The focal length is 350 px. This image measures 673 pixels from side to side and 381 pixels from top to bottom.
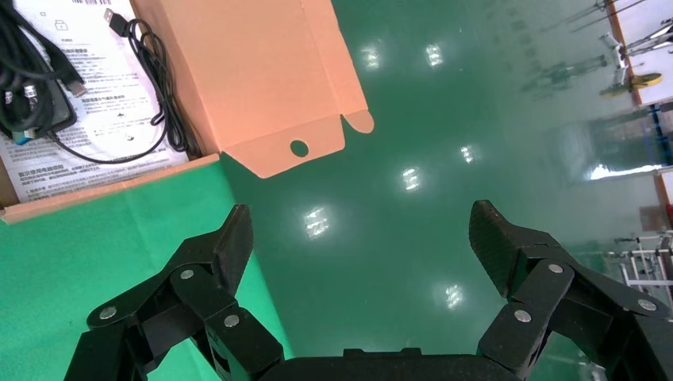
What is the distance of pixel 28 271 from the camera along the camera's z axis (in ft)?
0.948

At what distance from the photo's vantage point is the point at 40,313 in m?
0.289

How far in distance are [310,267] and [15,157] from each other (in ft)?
1.000

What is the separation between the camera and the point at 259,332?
0.078 m

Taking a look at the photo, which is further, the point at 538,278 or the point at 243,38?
the point at 243,38

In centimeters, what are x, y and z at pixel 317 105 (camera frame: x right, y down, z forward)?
(-2.7, -11.2, 43.8)

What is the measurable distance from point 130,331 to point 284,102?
1.158ft

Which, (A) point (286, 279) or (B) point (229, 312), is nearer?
(B) point (229, 312)

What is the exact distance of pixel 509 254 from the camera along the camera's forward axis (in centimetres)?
11.6

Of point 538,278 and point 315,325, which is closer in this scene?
point 538,278

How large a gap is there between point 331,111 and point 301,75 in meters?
0.059

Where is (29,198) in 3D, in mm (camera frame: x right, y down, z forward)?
(-268, 4, 297)

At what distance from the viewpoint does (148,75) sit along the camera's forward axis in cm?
35.9

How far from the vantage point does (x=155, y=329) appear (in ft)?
0.304

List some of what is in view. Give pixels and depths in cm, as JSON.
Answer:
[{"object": "white printed sheet", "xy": [103, 94], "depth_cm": 34.4}]

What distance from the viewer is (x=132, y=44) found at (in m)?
0.359

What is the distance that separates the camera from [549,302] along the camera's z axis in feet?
0.277

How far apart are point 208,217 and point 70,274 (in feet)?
0.428
